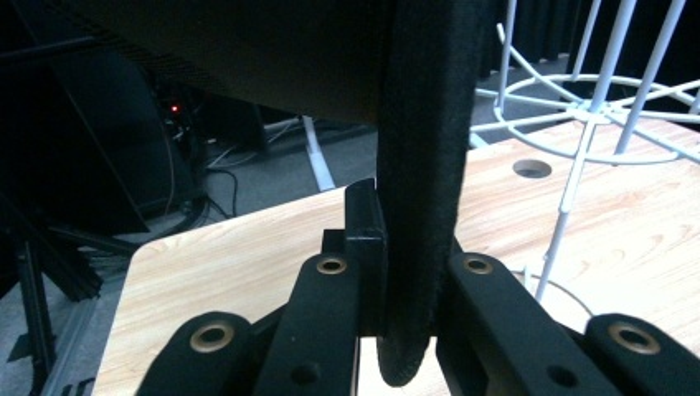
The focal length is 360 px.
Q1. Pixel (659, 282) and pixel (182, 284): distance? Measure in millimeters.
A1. Estimated: 488 millimeters.

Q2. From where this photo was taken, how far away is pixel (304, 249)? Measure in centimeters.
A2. Its depth is about 43.0 centimeters.

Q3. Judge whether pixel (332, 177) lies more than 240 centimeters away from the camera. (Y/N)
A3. N

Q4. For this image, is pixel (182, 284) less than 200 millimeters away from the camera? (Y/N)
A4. N

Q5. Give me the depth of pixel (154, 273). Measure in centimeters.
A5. Somewhere near 43.5 centimeters.

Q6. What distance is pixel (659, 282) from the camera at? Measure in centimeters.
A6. The depth is 32.8 centimeters.

